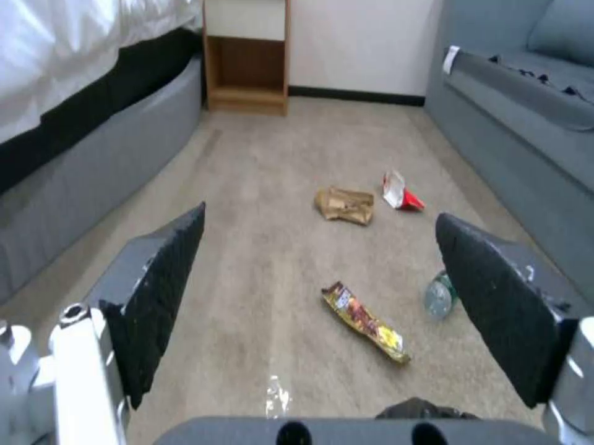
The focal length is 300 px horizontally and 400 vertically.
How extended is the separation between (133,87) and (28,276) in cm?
50.7

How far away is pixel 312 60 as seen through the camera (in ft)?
5.779

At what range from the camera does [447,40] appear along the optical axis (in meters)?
1.550

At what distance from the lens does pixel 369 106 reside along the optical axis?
1.785 metres

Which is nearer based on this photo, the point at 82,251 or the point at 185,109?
the point at 82,251

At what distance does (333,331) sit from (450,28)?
146.0 cm

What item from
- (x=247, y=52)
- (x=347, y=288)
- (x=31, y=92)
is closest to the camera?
(x=31, y=92)

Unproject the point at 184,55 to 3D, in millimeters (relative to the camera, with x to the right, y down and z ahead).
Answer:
(-506, -570, 1361)

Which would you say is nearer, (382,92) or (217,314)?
(217,314)

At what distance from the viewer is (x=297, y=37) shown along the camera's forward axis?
5.639ft

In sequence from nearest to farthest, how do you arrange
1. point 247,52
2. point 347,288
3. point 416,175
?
point 347,288 → point 416,175 → point 247,52

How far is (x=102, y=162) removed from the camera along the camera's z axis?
817 millimetres

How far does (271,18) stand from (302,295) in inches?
42.52

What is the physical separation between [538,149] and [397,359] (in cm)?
68.0

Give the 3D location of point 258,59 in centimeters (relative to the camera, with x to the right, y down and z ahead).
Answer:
(-21.7, -71.1, 174.3)

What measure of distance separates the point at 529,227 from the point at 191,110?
4.129 feet

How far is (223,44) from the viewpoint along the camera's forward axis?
1710 millimetres

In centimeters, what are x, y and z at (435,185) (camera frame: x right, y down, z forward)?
(52.1, -10.9, 113.3)

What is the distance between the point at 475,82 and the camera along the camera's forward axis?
3.940ft

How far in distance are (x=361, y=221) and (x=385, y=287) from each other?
0.710ft

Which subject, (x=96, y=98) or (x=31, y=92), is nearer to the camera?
(x=31, y=92)

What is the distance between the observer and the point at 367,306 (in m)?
0.692

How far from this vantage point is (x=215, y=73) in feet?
5.182
